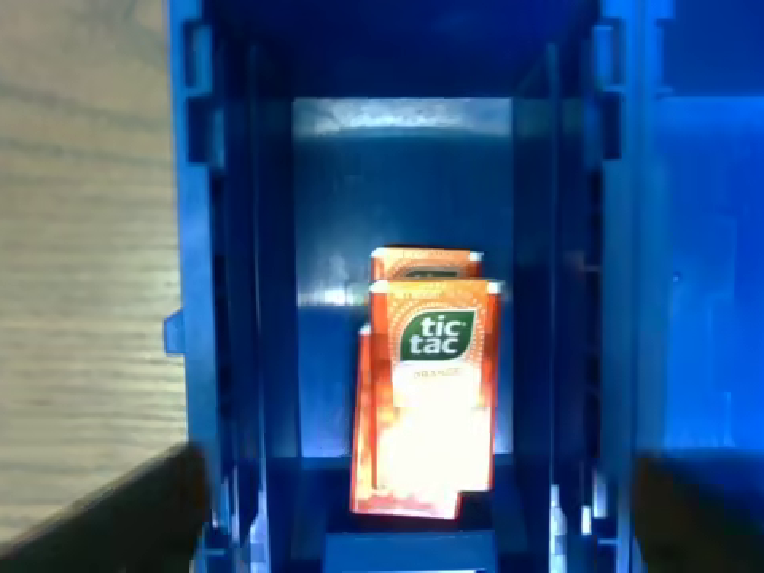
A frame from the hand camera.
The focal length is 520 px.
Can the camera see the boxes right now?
yep
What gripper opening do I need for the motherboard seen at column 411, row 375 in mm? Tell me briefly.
The camera can't see the motherboard from here.
